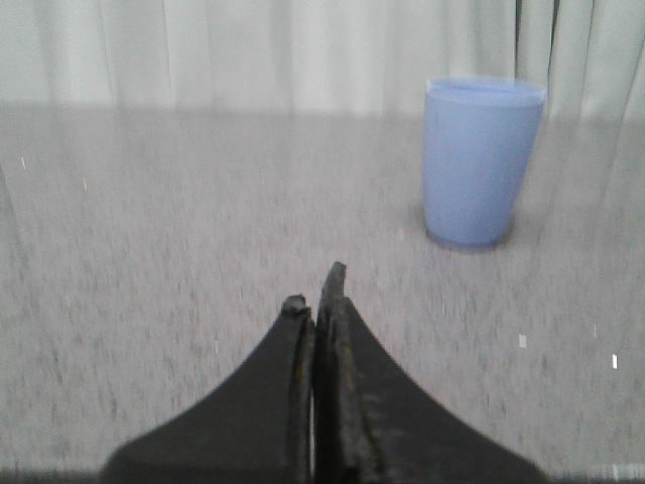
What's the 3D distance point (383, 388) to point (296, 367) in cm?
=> 1.7 cm
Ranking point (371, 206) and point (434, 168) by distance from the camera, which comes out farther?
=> point (371, 206)
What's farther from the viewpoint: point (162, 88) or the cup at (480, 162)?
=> point (162, 88)
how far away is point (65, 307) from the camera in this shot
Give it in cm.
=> 28.1 cm
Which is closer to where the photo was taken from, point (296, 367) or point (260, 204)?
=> point (296, 367)
